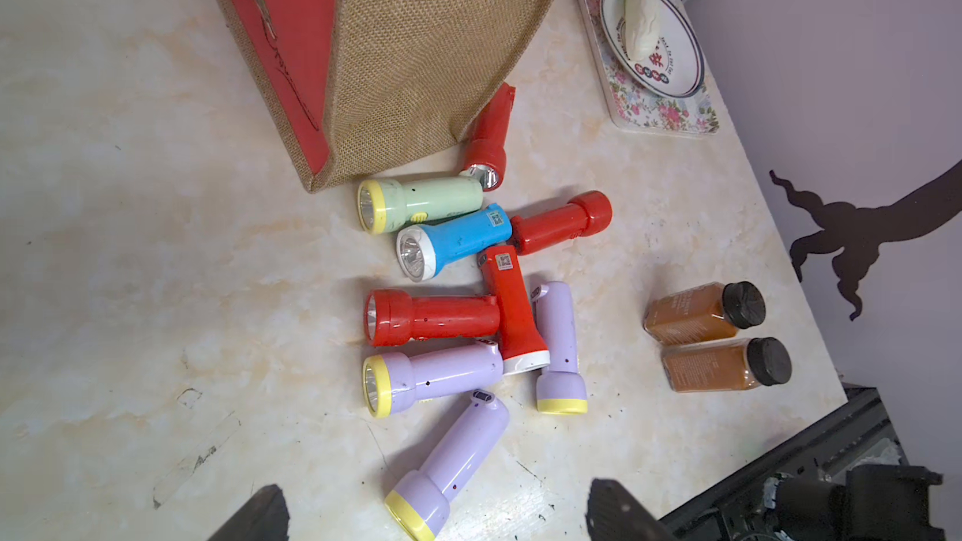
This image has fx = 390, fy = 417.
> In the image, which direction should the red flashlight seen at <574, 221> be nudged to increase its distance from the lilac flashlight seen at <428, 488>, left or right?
right
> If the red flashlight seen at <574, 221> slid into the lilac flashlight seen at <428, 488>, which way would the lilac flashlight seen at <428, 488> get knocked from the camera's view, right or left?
left
